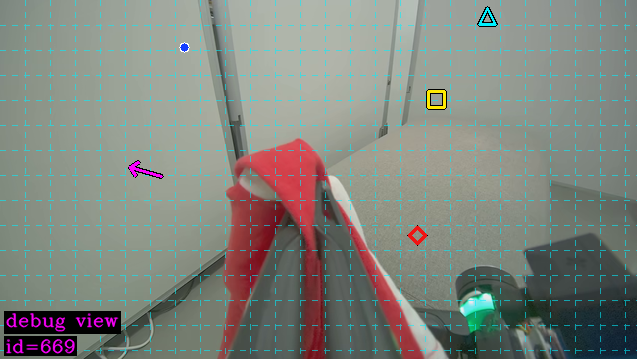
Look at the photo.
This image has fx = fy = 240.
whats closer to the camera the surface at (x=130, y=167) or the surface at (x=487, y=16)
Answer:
surface at (x=130, y=167)
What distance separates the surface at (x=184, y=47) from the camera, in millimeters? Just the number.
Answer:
552
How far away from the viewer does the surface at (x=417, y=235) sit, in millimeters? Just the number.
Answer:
449
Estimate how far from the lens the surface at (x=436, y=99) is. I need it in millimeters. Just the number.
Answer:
1403
